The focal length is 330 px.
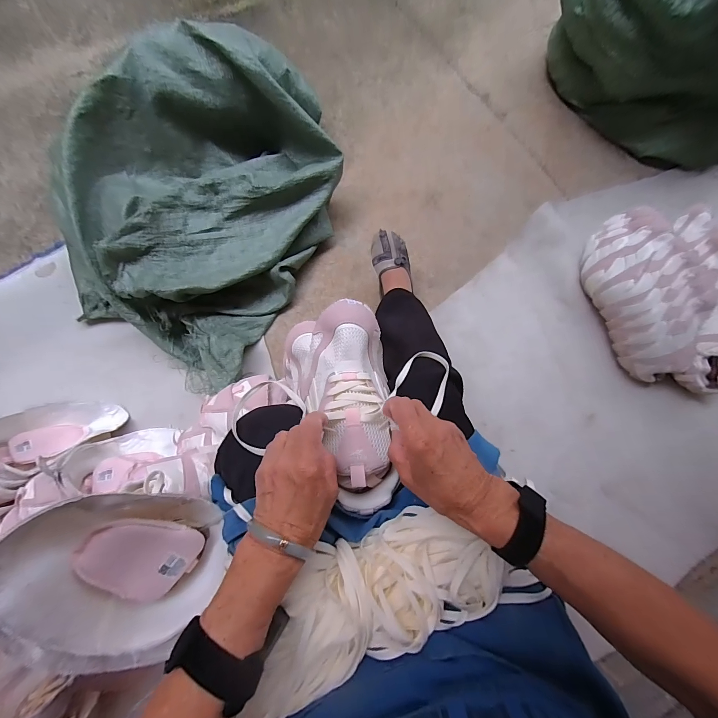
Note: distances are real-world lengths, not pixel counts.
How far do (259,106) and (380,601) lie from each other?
952 millimetres

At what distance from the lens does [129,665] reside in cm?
38.0

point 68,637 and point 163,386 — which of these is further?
point 163,386

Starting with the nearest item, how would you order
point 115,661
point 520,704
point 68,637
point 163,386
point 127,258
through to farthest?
point 520,704 < point 68,637 < point 115,661 < point 127,258 < point 163,386

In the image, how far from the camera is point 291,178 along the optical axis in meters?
0.752

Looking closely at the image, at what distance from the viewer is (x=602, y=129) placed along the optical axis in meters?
1.003

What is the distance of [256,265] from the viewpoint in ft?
2.508

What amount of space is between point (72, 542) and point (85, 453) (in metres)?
0.436

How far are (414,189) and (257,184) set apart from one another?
0.445 meters

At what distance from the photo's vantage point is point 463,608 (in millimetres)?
317

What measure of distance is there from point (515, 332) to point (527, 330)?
32mm

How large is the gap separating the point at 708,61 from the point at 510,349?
83.8 cm

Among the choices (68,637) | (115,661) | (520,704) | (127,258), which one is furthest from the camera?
(127,258)

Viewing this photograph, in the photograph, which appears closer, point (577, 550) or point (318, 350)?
point (577, 550)

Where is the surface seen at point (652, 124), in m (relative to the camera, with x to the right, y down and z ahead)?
(0.841, -0.672, 0.932)

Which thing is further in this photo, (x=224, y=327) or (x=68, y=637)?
(x=224, y=327)

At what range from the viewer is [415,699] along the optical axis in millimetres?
261

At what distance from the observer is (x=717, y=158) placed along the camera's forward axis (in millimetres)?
968

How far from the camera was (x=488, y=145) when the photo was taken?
96.9 centimetres

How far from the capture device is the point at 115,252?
665mm

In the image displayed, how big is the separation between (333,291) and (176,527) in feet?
2.023

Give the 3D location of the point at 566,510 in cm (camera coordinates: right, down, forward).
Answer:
(45.8, 33.4, 72.4)

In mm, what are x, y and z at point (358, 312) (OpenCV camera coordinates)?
(0, -57, 395)
